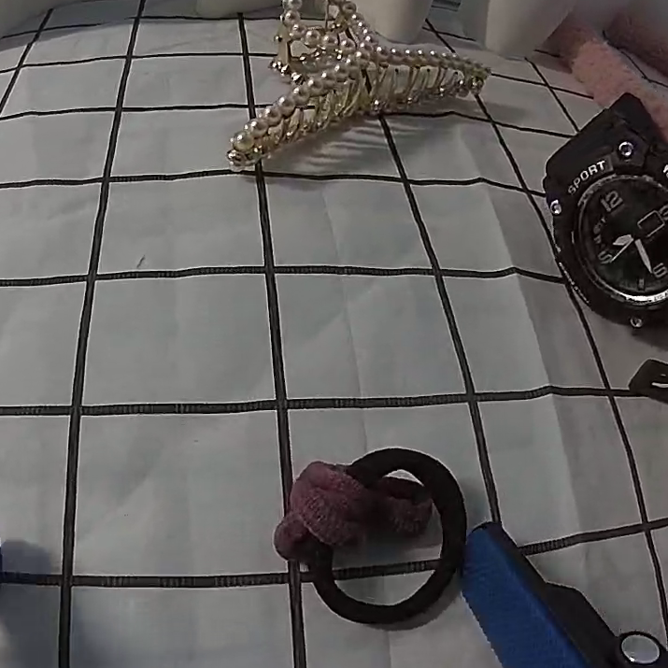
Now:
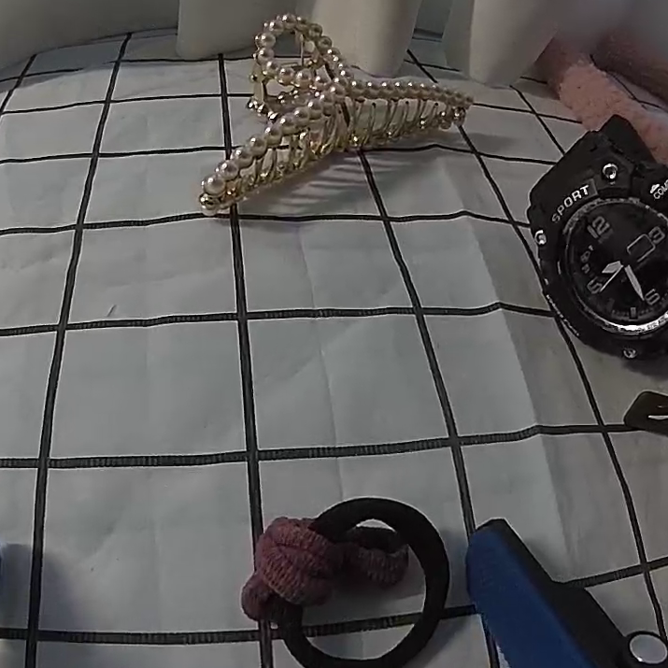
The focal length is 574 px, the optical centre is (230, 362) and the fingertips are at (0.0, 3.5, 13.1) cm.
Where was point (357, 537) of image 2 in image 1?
[386, 486]
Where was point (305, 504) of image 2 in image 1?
[332, 453]
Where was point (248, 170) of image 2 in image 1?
[276, 129]
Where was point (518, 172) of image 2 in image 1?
[531, 142]
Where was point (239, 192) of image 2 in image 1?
[265, 150]
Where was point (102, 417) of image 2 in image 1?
[134, 365]
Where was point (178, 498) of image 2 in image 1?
[210, 445]
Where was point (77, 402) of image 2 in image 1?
[108, 351]
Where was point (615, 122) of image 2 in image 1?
[626, 100]
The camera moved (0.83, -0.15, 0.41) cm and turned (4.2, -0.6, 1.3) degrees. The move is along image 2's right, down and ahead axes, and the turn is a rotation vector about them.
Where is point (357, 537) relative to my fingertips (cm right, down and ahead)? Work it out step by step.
Same point in image 1: (386, 486)
Lens distortion: small
Corrected for the turn = (386, 486) rotated by (-4.2, 0.6, -1.3) degrees = (399, 528)
Disparity in x = 399 - 357 = 42 px
Pixels from centre = 399 - 230 = 169 px
Depth = (focal length * move right - pixels from centre * move ahead) / disparity = (574 * 0.83 - 169 * 0.41) / 42 = (476.42 - 69.29) / 42 = 407.13 / 42 = 9.7 cm
Right of the camera: about 2.3 cm
Down from the camera: about 3.1 cm
From the fingertips = (right, down, depth) - fingertips = (2.3, 3.1, 9.7) - (0.0, 3.5, 13.1) = (2.3, -0.4, -3.4) cm
Between the fingers? maybe
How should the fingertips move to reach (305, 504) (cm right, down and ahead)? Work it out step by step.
Same point in image 1: (332, 453)
Lens distortion: small
Corrected for the turn = (332, 453) rotated by (-4.2, 0.6, -1.3) degrees = (342, 494)
Disparity in x = 342 - 305 = 37 px
Pixels from centre = 342 - 230 = 112 px
Depth = (focal length * move right - pixels from centre * move ahead) / disparity = (574 * 0.83 - 112 * 0.41) / 37 = (476.42 - 45.92) / 37 = 430.5 / 37 = 11.6 cm
Right of the camera = (x - centre x) * depth / focal length = (305 - 230) * 11.6 / 574 = 1.5 cm
Down from the camera = (y - centre y) * depth / focal length = (504 - 362) * 11.6 / 574 = 2.9 cm
From the fingertips = (right, down, depth) - fingertips = (1.5, 2.9, 11.6) - (0.0, 3.5, 13.1) = (1.5, -0.6, -1.5) cm
Between the fingers? yes
